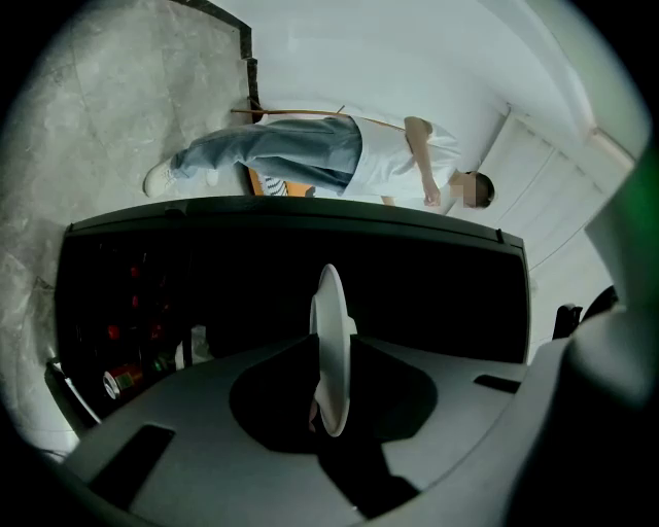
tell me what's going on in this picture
it's a sideways wide-angle view of a room with a pale, thin round object at the gripper, a dark area behind it and someone standing near a white wall.
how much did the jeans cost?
i can't tell the price of the jeans from a photo.
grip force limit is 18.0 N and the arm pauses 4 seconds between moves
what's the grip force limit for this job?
18.0 N
Is pixel (333,138) or is pixel (396,218) the farther one from the camera? Reply in plain English.
That's pixel (333,138).
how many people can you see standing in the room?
there's just one person standing.
